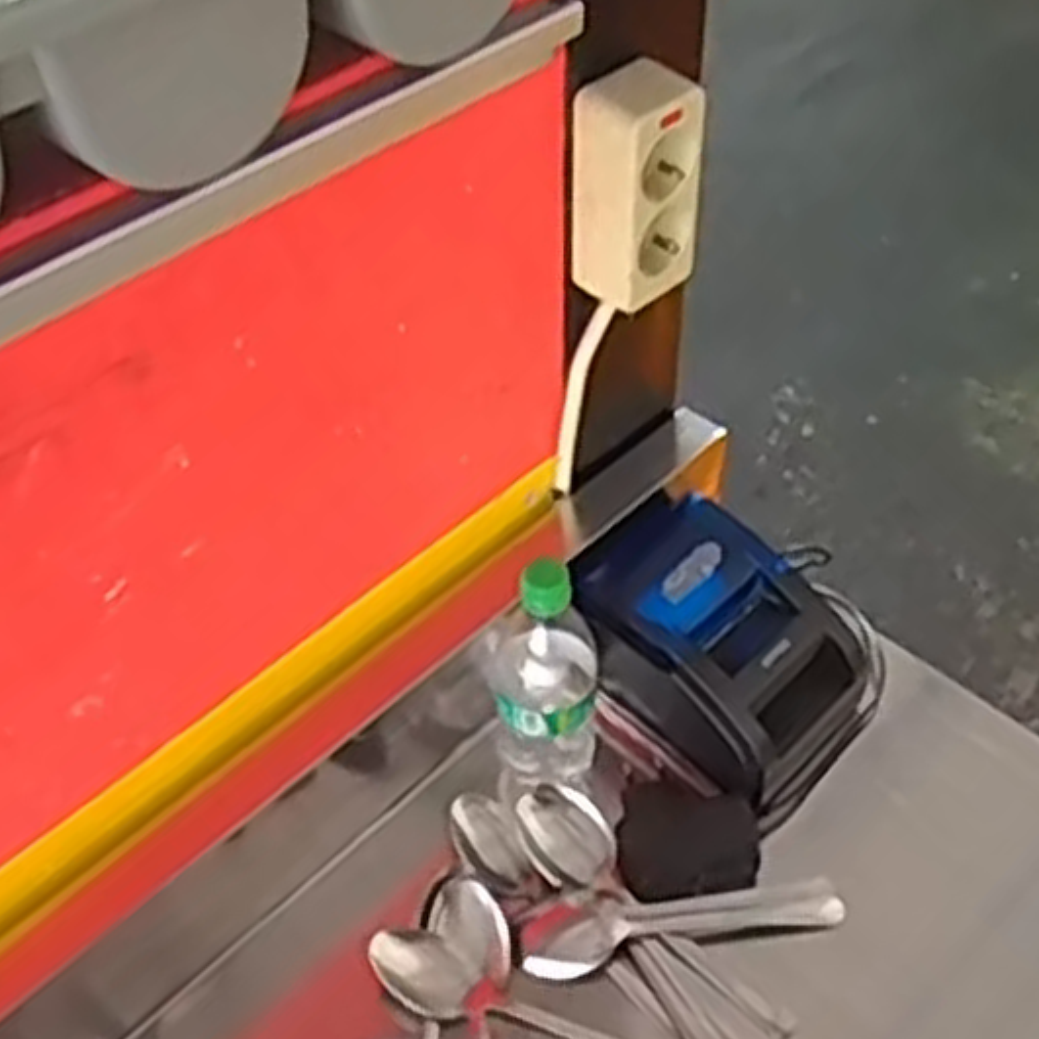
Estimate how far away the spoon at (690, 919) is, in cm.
73.0
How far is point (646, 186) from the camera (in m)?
0.667
